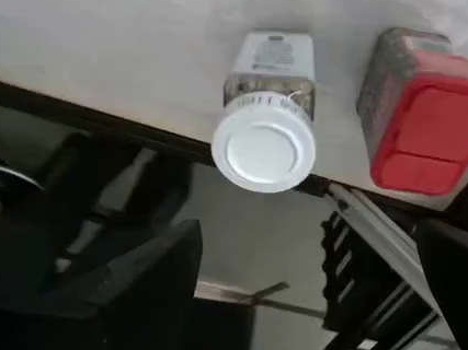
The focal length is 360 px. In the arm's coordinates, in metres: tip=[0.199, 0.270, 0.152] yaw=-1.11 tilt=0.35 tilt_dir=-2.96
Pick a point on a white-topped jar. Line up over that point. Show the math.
White-topped jar: at (267, 139)
Spot straight below the gripper: (317, 135)
Offset right in the image: about -0.021 m
Offset up in the image: about -0.001 m
Image right, in the arm's axes = (cos(yaw), sin(yaw)) = (cos(-1.11), sin(-1.11)) = (0.445, -0.896)
Image up, in the arm's axes = (-sin(yaw), cos(yaw)) = (0.896, 0.445)
Move = offset right * image right + offset up * image up = -0.021 * (0.445, -0.896) + (-0.001) * (0.896, 0.445) = (-0.010, 0.018) m
New position = tip + move = (0.199, 0.270) + (-0.010, 0.018) = (0.189, 0.288) m
Length of the move = sqrt((-0.010)^2 + 0.018^2) = 0.021 m
Already lined up (within 0.02 m)? 0.021 >= 0.02, so no
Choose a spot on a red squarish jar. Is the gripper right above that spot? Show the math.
Red squarish jar: at (426, 123)
Spot straight below the gripper: (317, 135)
Offset right in the image: about 0.051 m
Offset up in the image: about -0.005 m, after correcting for the viewing angle (in raw pixels, the point is above the landing spot)
Image right, in the arm's axes = (cos(yaw), sin(yaw)) = (cos(-1.11), sin(-1.11)) = (0.445, -0.896)
Image up, in the arm's axes = (-sin(yaw), cos(yaw)) = (0.896, 0.445)
Move = offset right * image right + offset up * image up = 0.051 * (0.445, -0.896) + (-0.005) * (0.896, 0.445) = (0.018, -0.048) m
New position = tip + move = (0.199, 0.270) + (0.018, -0.048) = (0.217, 0.222) m
Length of the move = sqrt(0.018^2 + (-0.048)^2) = 0.051 m
Lined up (within 0.02 m)? 0.051 >= 0.02, so no
